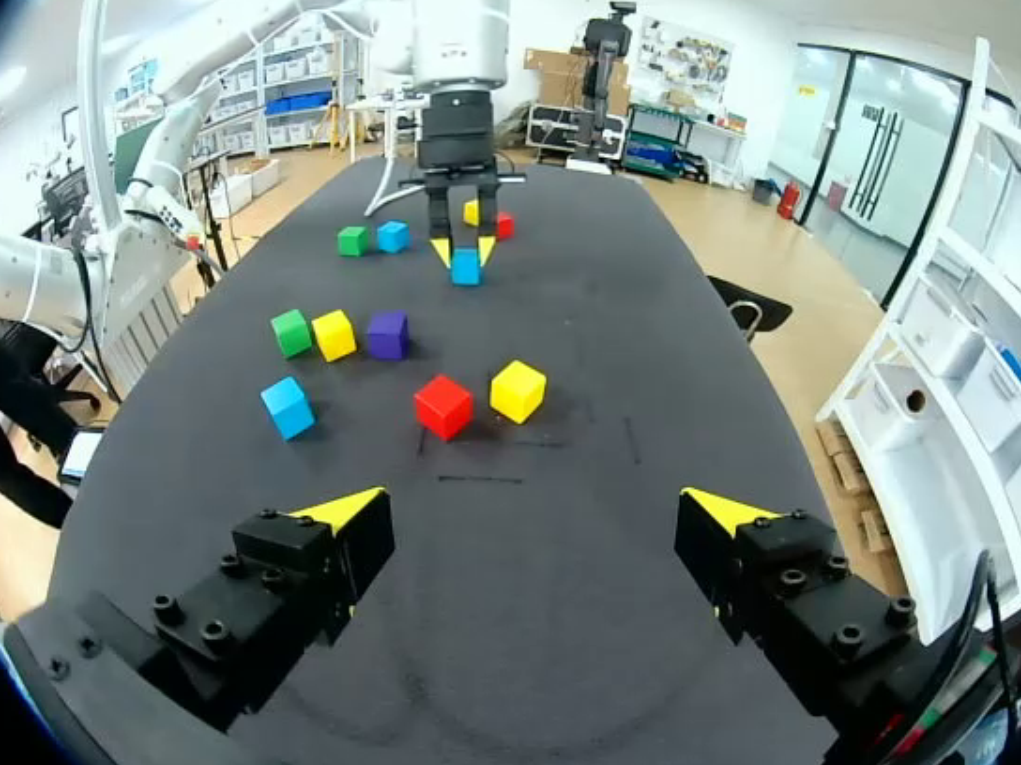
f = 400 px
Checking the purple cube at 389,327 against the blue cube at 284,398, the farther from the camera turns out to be the purple cube.
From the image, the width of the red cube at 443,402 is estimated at forty-three millimetres.
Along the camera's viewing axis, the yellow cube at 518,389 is two hundred ninety-two millimetres out.
